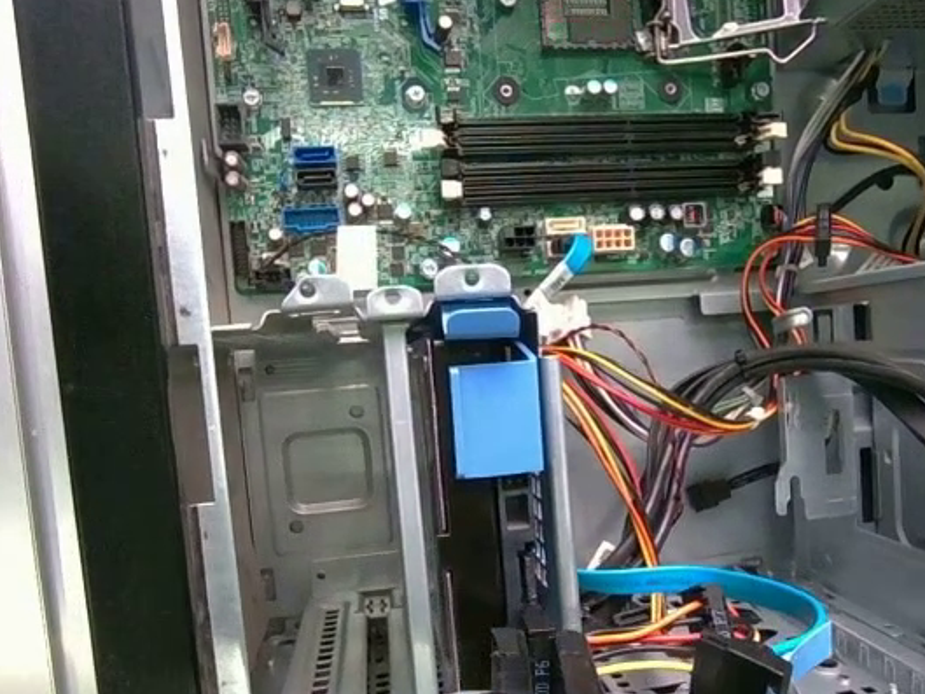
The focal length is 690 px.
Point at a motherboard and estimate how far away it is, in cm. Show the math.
Pixel: (420, 119)
Endpoints: (216, 130), (767, 114)
Span in the image = sqrt((767 - 216)^2 + (130 - 114)^2) = 551 px
Physical span: about 23.5 cm
Distance = focal length * physical span / span in the image = 690 * 23.5 / 551 = 29.4 cm
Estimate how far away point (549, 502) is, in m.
0.17
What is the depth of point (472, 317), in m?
0.15
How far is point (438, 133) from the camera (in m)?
0.29
